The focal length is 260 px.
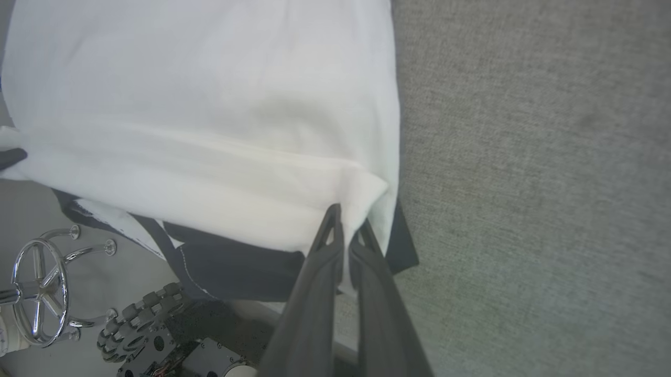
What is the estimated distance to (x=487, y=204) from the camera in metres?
0.103

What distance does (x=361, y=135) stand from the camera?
4.36 inches

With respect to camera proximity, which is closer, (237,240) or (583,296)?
(583,296)

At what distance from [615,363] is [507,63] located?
12.2 centimetres

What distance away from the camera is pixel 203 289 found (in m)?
0.164

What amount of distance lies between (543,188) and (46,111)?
1.069 feet

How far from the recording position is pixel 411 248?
4.46 inches

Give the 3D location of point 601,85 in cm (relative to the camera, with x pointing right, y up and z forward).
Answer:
(9.5, 3.7, 8.9)

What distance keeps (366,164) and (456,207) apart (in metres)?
0.041

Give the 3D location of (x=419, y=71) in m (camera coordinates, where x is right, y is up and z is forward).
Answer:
(0.035, 0.049, 0.109)

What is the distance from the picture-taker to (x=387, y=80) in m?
0.108

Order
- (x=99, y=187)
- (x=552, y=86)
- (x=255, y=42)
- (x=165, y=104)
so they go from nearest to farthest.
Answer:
(x=552, y=86)
(x=255, y=42)
(x=165, y=104)
(x=99, y=187)

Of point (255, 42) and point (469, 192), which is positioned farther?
point (255, 42)

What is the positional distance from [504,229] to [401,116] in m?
0.061

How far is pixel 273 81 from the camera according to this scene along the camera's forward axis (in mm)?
121

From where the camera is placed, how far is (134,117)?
15.8cm

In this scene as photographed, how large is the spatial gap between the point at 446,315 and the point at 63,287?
0.763 m

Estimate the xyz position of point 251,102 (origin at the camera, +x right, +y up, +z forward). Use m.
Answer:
(-0.042, 0.042, 0.127)

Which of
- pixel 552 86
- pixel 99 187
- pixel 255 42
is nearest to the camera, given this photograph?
pixel 552 86

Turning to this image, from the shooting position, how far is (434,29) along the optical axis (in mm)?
107

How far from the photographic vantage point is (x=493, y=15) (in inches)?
3.95

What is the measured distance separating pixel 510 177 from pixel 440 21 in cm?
7.0

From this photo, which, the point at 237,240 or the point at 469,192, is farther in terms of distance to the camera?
the point at 237,240
